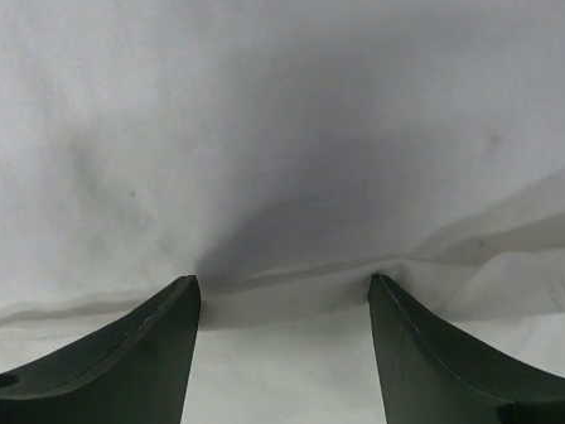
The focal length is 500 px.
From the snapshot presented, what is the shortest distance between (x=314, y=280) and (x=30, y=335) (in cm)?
10.5

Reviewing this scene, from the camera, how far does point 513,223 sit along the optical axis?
13.2 centimetres

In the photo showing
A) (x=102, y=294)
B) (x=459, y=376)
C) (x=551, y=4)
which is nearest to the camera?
(x=459, y=376)

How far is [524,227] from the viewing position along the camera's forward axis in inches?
5.21

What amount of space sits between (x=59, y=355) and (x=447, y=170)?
98 millimetres

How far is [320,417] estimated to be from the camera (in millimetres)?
182

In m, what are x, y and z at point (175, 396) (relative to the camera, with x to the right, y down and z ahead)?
(-0.026, 0.046, 0.123)

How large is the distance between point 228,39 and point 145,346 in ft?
0.240

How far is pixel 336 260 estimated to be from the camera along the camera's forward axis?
0.146 meters

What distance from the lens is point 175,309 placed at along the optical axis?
4.85 inches

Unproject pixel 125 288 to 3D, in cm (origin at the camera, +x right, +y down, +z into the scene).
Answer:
(-5.1, 2.5, 16.2)

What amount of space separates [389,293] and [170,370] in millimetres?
57

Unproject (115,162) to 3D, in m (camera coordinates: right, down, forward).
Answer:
(-0.047, -0.014, 0.140)

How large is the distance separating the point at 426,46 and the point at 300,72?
0.100ft

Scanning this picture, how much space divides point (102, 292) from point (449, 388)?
0.126 meters

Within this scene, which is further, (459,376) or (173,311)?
(173,311)

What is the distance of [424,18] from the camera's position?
113 mm

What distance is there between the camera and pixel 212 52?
0.123m

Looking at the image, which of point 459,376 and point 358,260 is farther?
point 358,260

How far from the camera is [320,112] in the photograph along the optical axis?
12.6 cm

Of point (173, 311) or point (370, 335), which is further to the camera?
point (370, 335)

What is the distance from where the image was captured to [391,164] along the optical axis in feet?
0.424

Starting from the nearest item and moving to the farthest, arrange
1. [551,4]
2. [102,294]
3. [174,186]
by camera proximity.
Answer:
[551,4], [174,186], [102,294]
